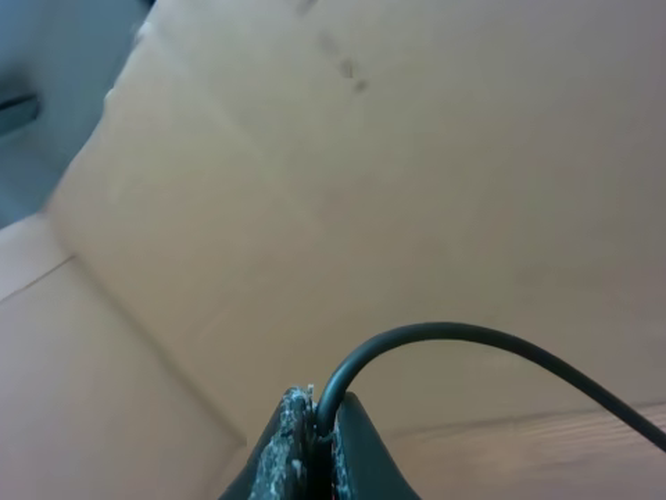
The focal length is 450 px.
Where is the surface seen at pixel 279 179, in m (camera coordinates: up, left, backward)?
(0.096, 0.073, -0.616)

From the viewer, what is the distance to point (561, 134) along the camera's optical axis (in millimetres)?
421

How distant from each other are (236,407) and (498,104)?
3.023ft

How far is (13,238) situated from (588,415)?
47.02 inches

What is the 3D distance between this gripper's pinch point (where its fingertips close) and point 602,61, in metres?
0.408

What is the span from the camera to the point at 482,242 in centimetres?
52.4

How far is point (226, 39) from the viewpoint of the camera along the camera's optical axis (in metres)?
0.520

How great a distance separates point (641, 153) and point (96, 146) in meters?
0.789

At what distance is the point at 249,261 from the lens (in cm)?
75.1

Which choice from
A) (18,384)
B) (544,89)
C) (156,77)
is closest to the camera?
(544,89)

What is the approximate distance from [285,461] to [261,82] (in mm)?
531

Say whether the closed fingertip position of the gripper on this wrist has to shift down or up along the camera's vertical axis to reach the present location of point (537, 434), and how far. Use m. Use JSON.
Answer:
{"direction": "down", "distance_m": 0.223}

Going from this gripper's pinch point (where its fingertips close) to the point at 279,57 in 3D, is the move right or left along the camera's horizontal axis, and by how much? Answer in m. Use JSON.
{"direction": "left", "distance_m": 0.059}

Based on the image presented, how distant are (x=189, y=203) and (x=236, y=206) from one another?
10.2 cm

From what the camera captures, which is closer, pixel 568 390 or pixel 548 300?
pixel 548 300

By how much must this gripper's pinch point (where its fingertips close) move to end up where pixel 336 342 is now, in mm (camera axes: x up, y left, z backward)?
(-120, -6, -663)

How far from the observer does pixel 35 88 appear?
8.264 feet

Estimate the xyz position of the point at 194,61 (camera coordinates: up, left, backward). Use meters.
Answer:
(0.237, 0.174, -0.564)

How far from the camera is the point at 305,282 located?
2.337 ft

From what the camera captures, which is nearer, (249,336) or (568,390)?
(568,390)

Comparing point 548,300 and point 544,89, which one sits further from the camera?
point 548,300

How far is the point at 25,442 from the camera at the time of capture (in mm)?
923

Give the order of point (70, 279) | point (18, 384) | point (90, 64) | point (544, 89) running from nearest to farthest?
point (544, 89)
point (18, 384)
point (70, 279)
point (90, 64)

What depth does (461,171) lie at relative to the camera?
48.8 centimetres

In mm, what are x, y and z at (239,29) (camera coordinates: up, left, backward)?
(248, 105, -504)

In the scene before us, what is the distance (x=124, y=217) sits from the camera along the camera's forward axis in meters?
0.860

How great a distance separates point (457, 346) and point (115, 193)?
2.146 ft
